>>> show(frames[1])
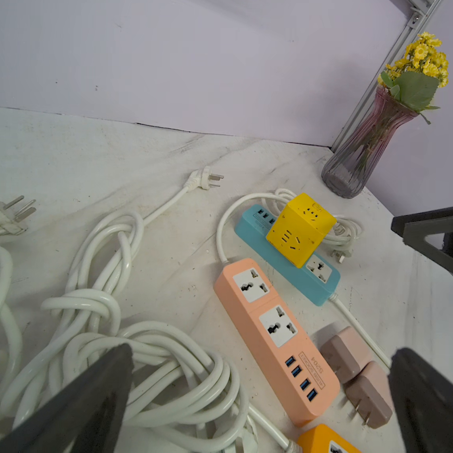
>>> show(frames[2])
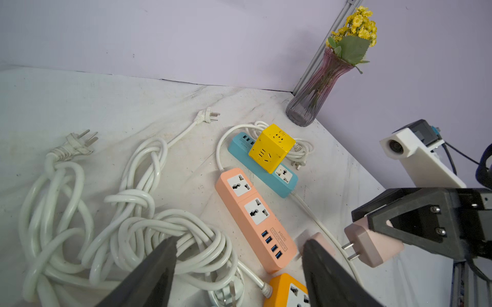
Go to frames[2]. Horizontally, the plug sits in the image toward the left.
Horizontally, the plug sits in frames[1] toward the left.
